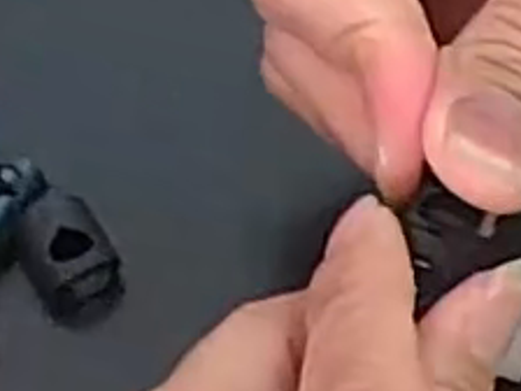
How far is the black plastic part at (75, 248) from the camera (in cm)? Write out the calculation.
Opposite edges: (34, 201), (102, 315)
Real size ≈ 2.6 cm
Apparent size = √((102 − 34)² + (315 − 201)²) = 133 px
Focal length ≈ 1310 px
Depth = focal length × real size / apparent size = 1310 × 2.6 / 133 = 25.6 cm
